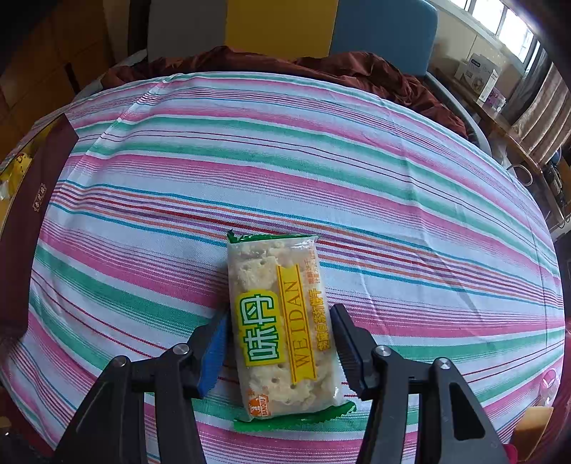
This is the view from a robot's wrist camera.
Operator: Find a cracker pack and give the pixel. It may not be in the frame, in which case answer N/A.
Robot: (284, 328)
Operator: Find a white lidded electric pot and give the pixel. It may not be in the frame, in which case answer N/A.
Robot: N/A
